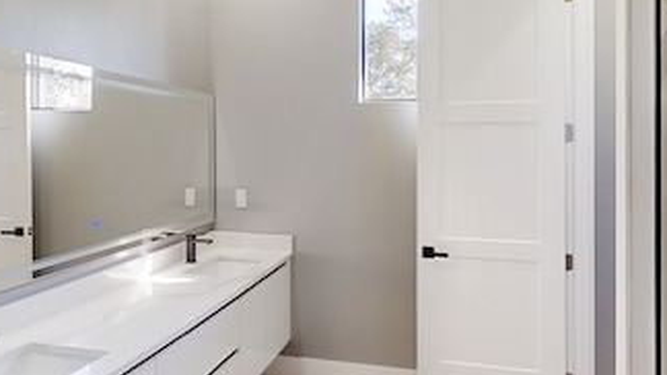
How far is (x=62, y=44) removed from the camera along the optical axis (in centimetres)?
234

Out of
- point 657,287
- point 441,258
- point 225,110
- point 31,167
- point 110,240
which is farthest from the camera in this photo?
point 225,110

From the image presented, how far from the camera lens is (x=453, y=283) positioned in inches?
121

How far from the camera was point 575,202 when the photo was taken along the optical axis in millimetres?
2928

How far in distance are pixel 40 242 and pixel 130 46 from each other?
1.12 meters

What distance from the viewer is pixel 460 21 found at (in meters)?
3.08

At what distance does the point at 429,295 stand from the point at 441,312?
0.11 metres

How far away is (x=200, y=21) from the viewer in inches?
141

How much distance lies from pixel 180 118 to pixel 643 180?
92.1 inches

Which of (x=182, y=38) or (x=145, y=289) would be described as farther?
(x=182, y=38)

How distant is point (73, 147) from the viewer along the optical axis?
236 cm

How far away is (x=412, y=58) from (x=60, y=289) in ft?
7.33

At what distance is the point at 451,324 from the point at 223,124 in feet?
5.92

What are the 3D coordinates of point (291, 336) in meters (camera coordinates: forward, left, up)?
(3.57, 0.26, -0.92)

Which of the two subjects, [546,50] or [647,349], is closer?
[647,349]

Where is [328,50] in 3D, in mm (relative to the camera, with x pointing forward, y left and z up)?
(3498, 30, 792)

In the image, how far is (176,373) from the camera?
79.7 inches

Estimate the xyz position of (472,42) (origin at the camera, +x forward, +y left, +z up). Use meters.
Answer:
(3.06, -0.71, 0.73)

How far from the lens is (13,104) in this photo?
79.6 inches

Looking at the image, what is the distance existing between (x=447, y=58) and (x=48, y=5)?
6.08 ft

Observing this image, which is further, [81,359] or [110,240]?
[110,240]

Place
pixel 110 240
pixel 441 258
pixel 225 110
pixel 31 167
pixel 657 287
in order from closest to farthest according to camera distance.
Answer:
pixel 657 287 → pixel 31 167 → pixel 110 240 → pixel 441 258 → pixel 225 110

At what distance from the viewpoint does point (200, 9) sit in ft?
11.7
